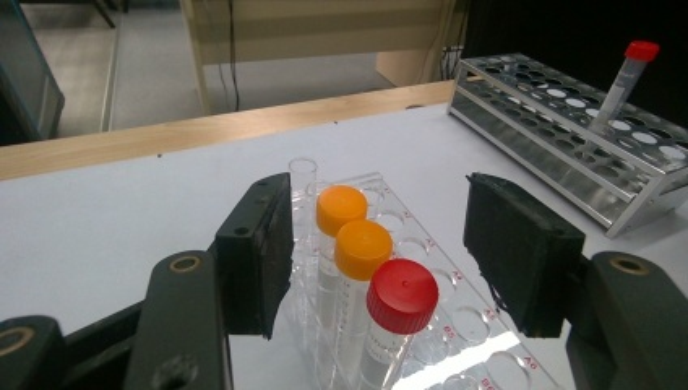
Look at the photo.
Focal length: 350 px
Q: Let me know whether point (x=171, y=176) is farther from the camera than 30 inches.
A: nope
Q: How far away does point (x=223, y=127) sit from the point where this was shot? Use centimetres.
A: 44.1 centimetres or so.
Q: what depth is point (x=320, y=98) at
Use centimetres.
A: Somewhere near 201.0 centimetres.
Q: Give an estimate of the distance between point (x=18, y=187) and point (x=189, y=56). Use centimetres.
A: Around 239.5 centimetres.
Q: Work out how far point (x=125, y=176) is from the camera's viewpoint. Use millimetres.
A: The depth is 324 millimetres.
